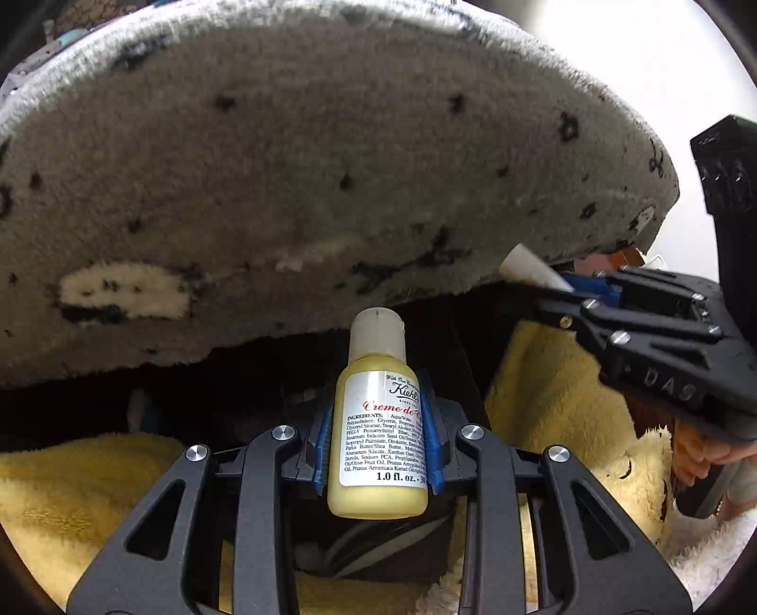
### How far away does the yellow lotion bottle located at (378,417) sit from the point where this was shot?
~83mm

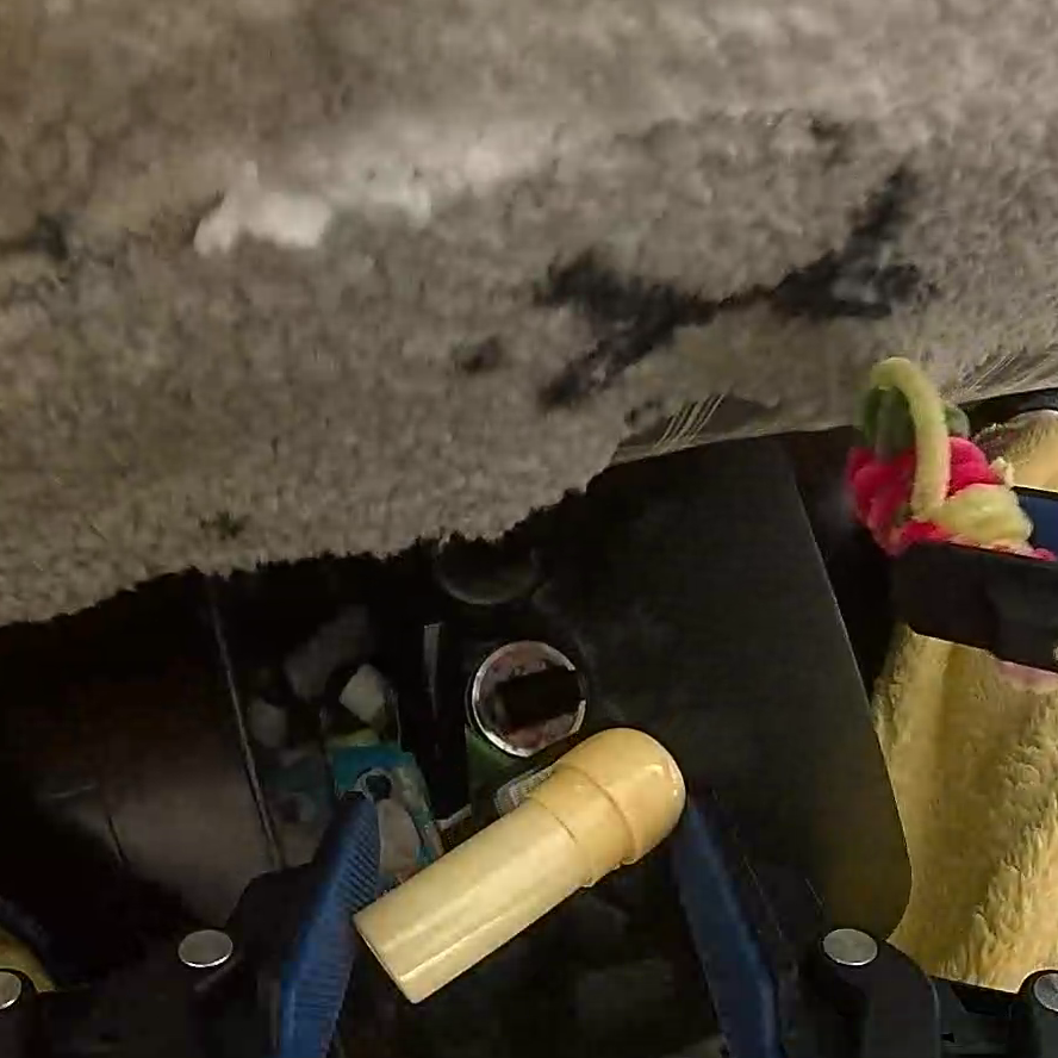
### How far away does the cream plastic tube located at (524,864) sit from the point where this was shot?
~101mm

